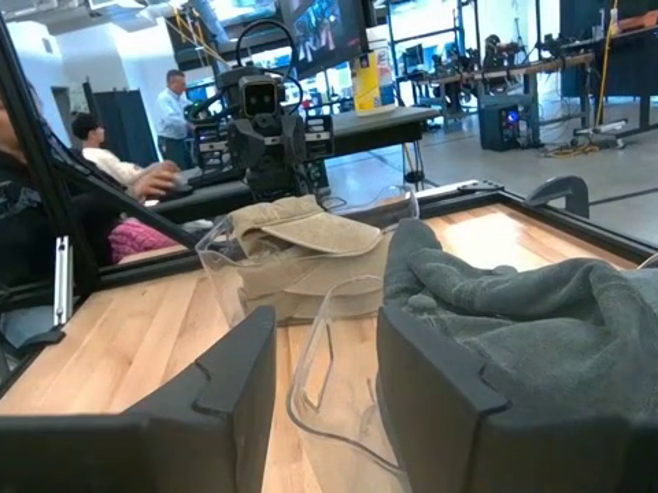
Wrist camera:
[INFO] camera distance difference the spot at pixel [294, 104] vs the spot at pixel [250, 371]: 0.547 m
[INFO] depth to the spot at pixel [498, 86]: 4.558 m
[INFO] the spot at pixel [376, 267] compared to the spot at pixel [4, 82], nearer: the spot at pixel [376, 267]
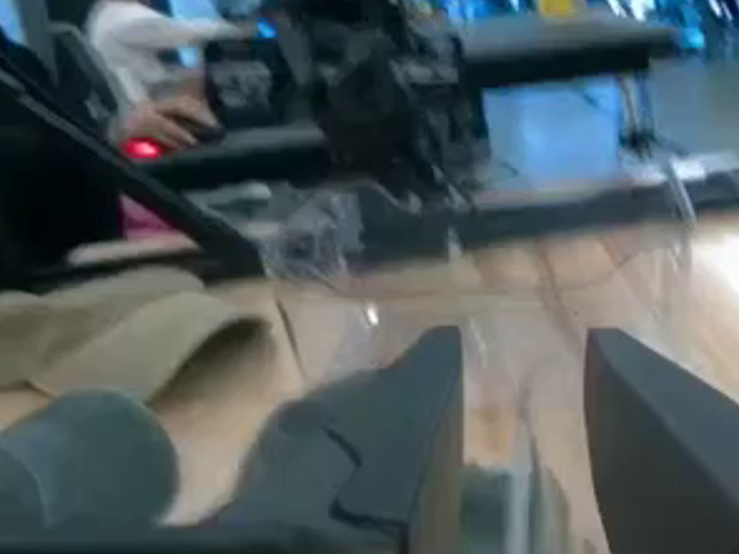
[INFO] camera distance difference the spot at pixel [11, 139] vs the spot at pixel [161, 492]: 0.297 m
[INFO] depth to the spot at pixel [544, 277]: 0.669 m
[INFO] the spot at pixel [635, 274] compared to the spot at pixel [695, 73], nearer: the spot at pixel [635, 274]
